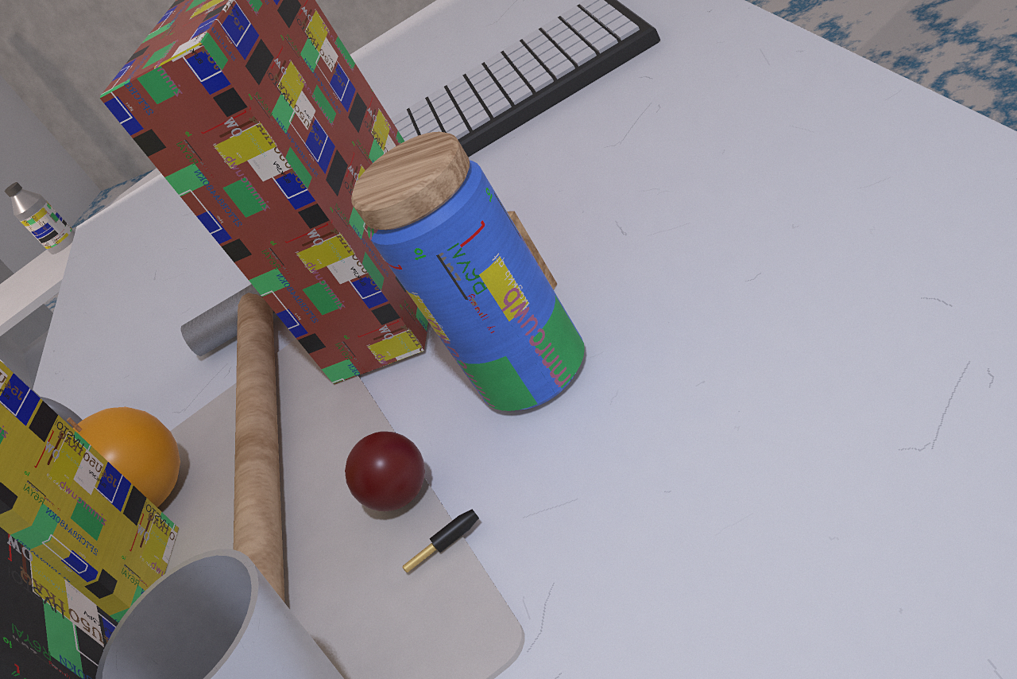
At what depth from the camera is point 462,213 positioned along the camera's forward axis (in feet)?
1.492

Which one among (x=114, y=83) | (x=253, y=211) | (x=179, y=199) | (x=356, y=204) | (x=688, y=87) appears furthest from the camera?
(x=179, y=199)

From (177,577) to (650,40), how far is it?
1.802 feet

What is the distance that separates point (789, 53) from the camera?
0.666 meters

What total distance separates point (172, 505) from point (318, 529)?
0.445 ft

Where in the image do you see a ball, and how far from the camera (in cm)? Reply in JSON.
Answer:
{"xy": [384, 471], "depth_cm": 48.7}

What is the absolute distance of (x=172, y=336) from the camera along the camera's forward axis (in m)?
0.806

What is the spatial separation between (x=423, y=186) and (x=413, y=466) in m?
0.139

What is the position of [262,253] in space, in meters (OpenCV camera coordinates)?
(-0.138, -0.048, 0.567)

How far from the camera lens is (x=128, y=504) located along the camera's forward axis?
0.562 metres

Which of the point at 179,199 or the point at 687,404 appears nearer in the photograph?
the point at 687,404

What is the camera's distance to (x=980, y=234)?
46.2 cm

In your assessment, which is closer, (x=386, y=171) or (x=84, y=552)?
(x=386, y=171)

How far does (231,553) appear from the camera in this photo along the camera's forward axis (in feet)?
1.251

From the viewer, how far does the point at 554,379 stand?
1.678 feet

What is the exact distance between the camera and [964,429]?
390mm

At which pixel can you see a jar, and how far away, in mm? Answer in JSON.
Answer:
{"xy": [469, 271], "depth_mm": 467}

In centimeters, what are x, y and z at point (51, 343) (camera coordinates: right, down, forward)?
(-41.9, 0.3, 92.4)

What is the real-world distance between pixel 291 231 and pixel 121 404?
0.288 m
